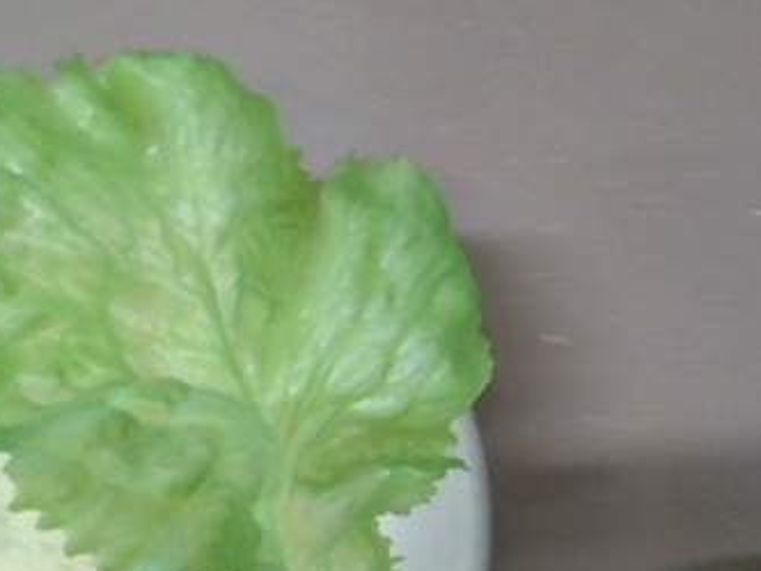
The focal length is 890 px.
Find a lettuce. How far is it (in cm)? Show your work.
Pixel: (214, 349)
Edge pixels: (64, 533), (278, 125)
Span in pixels = sqrt((278 - 64)^2 + (533 - 125)^2) = 461 px
Physical span: about 7.4 cm
Depth = focal length * physical span / span in pixels = 890 * 7.4 / 461 = 14.3 cm
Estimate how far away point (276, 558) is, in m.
0.142
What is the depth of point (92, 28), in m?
0.284
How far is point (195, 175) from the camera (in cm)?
14.2
